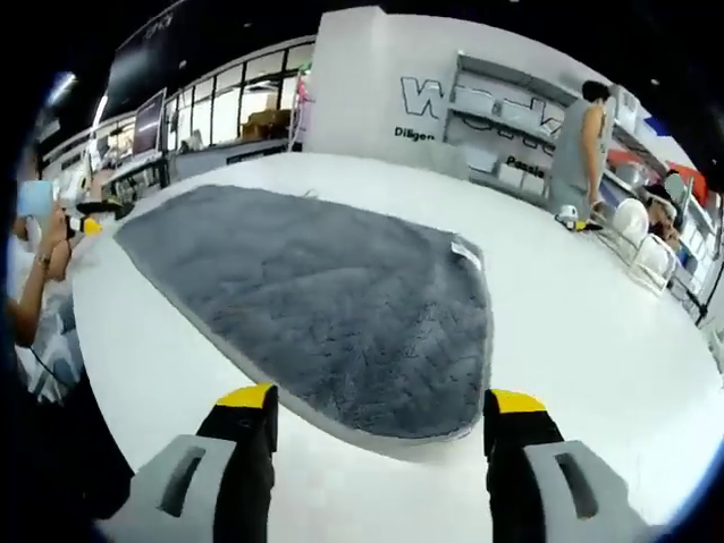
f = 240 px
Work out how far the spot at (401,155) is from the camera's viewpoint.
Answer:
8.3 feet from the camera.
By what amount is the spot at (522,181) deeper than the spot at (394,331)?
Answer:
5.4 feet farther.
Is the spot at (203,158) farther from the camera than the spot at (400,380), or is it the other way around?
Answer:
The spot at (203,158) is further.
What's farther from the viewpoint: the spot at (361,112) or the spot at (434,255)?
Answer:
The more distant is the spot at (361,112).
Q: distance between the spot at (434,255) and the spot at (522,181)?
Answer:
Estimated: 7.4 feet.
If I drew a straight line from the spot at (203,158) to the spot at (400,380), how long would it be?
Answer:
Best guess: 9.3 feet.
